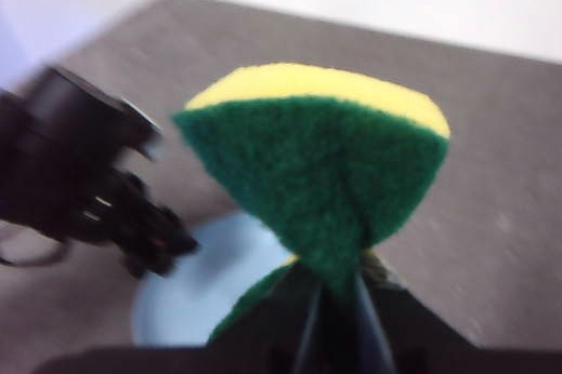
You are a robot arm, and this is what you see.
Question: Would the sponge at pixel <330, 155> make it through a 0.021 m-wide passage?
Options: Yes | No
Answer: No

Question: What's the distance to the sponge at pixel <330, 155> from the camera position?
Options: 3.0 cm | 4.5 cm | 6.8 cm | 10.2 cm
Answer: 10.2 cm

